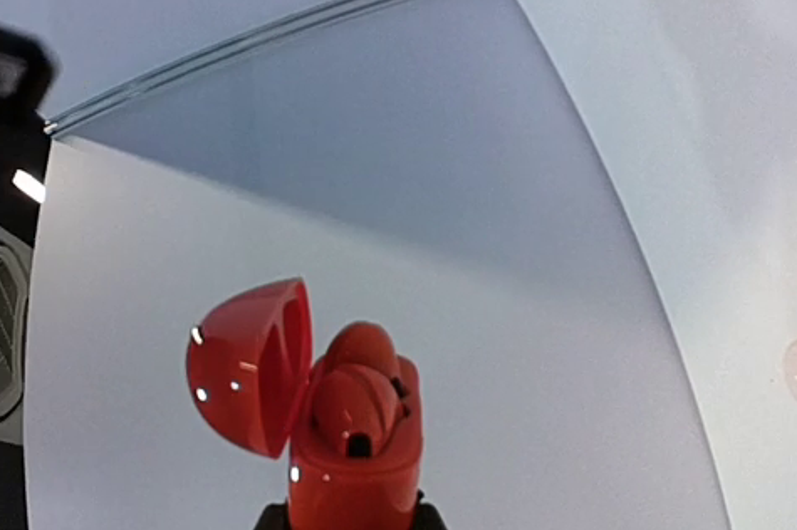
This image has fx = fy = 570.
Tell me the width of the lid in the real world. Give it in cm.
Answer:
Roughly 2.0 cm.
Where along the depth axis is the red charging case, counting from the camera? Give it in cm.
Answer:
Roughly 8.0 cm.
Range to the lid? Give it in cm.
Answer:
Roughly 8.1 cm.
